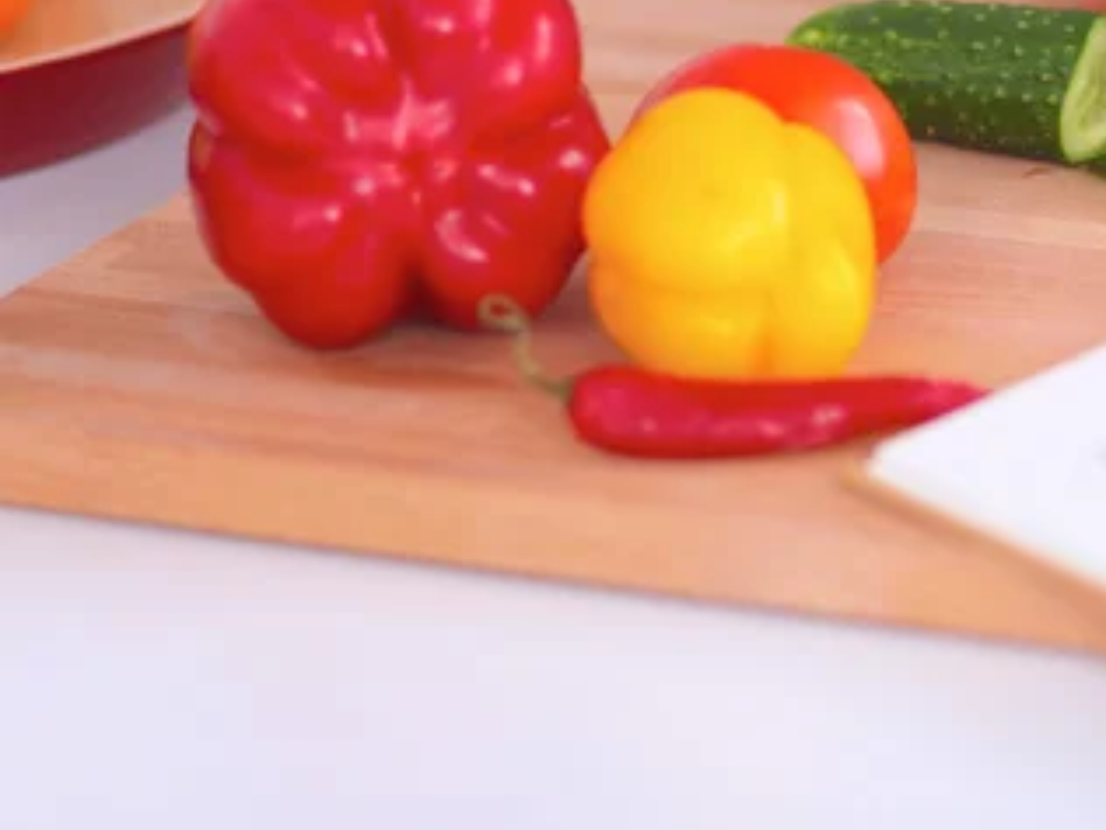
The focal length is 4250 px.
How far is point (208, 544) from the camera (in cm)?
83.0
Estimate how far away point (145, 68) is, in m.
1.040
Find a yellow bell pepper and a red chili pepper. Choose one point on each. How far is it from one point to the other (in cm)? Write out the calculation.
Yellow bell pepper: pixel (729, 243), depth ≈ 84.8 cm
Red chili pepper: pixel (729, 404), depth ≈ 83.8 cm
Gap in the image plane ≈ 3.1 cm
Depth gap = 84.8 - 83.8 = 1.0 cm
Distance = √(gap in the image plane² + depth gap²) = √(3.1² + 1.0²) = 3.3 cm
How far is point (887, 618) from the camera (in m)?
0.793
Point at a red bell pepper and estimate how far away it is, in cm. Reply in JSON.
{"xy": [390, 124], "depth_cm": 88.1}
